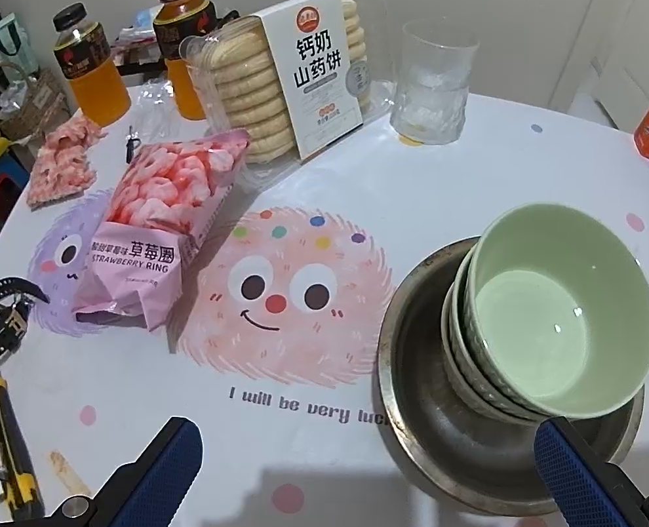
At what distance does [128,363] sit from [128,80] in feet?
2.899

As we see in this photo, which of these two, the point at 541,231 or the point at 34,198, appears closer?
the point at 541,231

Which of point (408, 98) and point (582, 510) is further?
point (408, 98)

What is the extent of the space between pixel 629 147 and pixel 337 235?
408 millimetres

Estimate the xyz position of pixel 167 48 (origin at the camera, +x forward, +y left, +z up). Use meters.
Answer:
(0.352, 0.165, 0.222)

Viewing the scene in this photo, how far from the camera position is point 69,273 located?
1.102 ft

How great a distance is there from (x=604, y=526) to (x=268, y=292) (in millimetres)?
280

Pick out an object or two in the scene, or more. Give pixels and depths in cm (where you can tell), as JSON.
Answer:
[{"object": "clear glass", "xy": [436, 84]}, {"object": "biscuit pack", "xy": [295, 74], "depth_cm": 32.1}, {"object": "metal bowl", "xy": [432, 434]}, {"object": "pink strawberry ring bag", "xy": [157, 231]}]

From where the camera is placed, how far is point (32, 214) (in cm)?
38.3

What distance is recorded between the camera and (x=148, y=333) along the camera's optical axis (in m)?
0.300

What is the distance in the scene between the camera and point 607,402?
0.156 meters

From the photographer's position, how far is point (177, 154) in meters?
0.291

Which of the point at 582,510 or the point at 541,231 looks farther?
the point at 541,231

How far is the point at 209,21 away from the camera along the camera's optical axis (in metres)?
0.346

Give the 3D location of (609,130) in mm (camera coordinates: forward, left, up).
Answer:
(418, -369, 190)

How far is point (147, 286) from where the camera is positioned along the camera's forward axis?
0.831ft

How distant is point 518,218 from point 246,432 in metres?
0.220

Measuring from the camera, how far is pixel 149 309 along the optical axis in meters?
0.252
